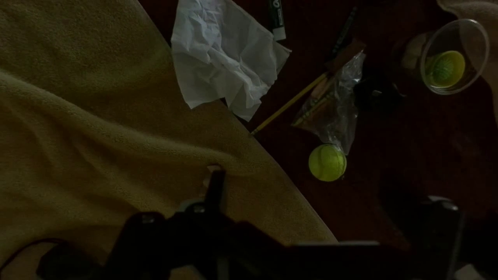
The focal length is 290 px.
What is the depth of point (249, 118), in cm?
48.0
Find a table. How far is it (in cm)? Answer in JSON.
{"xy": [412, 147], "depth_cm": 54.4}
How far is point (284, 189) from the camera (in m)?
0.531
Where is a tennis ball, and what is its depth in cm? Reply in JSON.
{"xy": [327, 163], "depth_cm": 46.5}
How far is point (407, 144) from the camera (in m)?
0.540
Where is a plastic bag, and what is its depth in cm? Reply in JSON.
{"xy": [344, 105], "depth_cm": 43.1}
